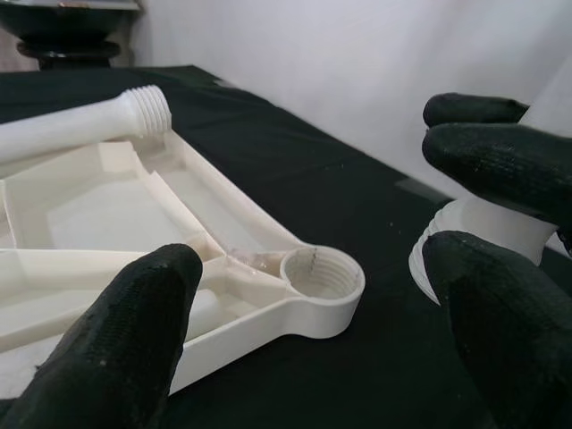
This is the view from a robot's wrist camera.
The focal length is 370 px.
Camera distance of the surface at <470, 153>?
Approximately 11.0 cm.
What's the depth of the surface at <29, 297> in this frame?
Its depth is about 21.8 cm.
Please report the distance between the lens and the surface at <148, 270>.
Maybe 8.0 cm.
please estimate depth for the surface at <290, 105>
That's 63.0 cm.
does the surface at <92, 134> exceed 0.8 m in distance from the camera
Nope
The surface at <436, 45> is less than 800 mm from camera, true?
Yep
